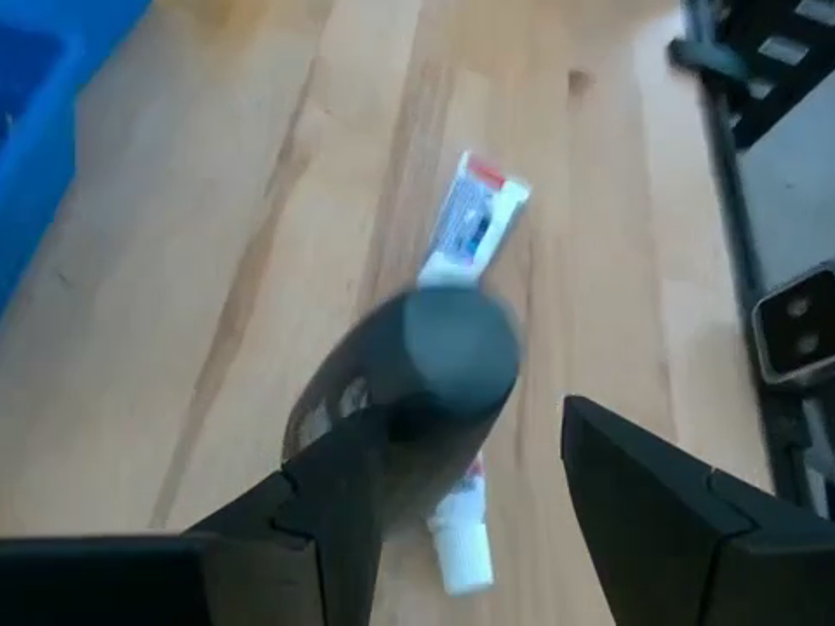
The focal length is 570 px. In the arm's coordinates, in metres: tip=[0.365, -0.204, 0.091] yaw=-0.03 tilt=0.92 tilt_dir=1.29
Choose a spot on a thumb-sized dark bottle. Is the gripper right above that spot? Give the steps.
Thumb-sized dark bottle: pixel (425, 362)
Where the gripper would land: (472, 416)
Offset right in the image ≈ -0.014 m
Offset up in the image ≈ 0.003 m
Image right, in the arm's axes = (cos(yaw), sin(yaw)) = (cos(-0.03), sin(-0.03)) = (1.000, -0.030)
Image up, in the arm's axes = (-sin(yaw), cos(yaw)) = (0.030, 1.000)
Move = offset right × image right + offset up × image up = -0.014 × (1.000, -0.030) + 0.003 × (0.030, 1.000) = (-0.014, 0.003) m
Target = tip + move = (0.365, -0.204) + (-0.014, 0.003) = (0.351, -0.201) m
Length of the move = √((-0.014)² + 0.003²) = 0.014 m
Lined up (within 0.02 m)? 0.014 < 0.02, so yes
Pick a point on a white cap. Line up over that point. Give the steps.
White cap: pixel (460, 538)
Where the gripper would land: (472, 416)
Offset right in the image ≈ 0.025 m (as if seen from straight overhead; perspective puts the point's pixel left of the landing spot)
Offset up in the image ≈ -0.010 m
Image right, in the arm's axes = (cos(yaw), sin(yaw)) = (cos(-0.03), sin(-0.03)) = (1.000, -0.030)
Image up, in the arm's axes = (-sin(yaw), cos(yaw)) = (0.030, 1.000)
Move = offset right × image right + offset up × image up = 0.025 × (1.000, -0.030) + (-0.010) × (0.030, 1.000) = (0.025, -0.011) m
Target = tip + move = (0.365, -0.204) + (0.025, -0.011) = (0.390, -0.215) m
Length of the move = √(0.025² + (-0.011)²) = 0.027 m
Lined up already (within 0.02 m)? 0.027 ≥ 0.02, so no
